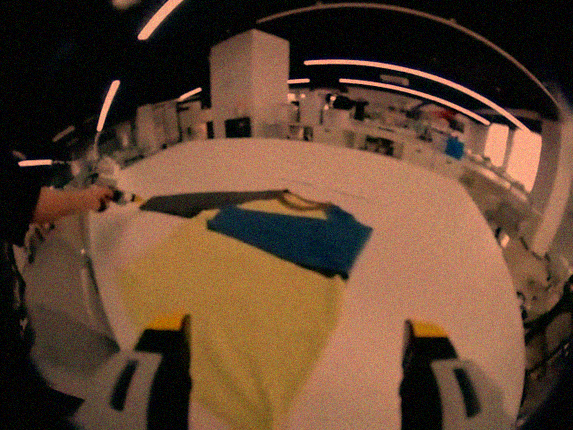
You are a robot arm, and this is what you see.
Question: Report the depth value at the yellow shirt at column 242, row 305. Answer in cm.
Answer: 22.9

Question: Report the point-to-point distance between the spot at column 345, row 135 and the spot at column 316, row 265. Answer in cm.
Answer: 241.2

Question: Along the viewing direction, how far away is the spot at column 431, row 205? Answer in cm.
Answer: 46.0

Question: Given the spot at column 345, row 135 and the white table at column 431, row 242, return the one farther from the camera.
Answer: spot at column 345, row 135

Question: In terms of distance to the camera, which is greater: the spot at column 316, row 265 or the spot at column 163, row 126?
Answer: spot at column 163, row 126

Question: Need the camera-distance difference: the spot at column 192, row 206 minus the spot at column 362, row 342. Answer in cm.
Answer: 25.1

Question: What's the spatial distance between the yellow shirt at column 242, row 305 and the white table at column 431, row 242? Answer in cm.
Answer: 38.5

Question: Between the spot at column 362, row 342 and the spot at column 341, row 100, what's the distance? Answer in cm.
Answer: 461.1

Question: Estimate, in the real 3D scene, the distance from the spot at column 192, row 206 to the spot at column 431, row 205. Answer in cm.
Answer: 68.9

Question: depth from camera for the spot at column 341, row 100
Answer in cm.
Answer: 339.6

